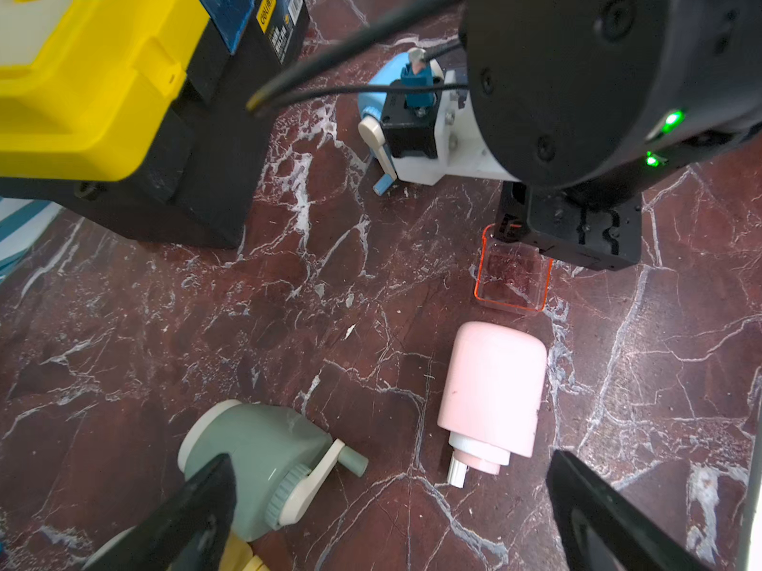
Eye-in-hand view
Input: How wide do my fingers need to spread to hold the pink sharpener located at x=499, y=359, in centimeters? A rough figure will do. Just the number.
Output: 5
